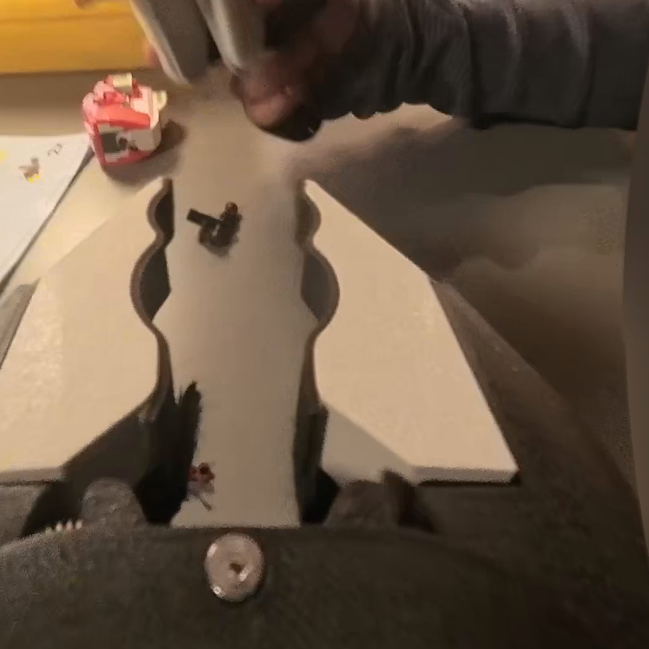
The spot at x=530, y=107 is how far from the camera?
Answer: Close to 31.1 cm.
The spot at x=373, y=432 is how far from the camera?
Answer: Close to 7.3 cm.
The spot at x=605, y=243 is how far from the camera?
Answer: Close to 26.8 cm.
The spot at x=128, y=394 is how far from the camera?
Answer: Close to 7.1 cm.
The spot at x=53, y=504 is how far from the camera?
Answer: Close to 6.1 cm.
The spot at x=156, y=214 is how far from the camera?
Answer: Close to 10.9 cm.
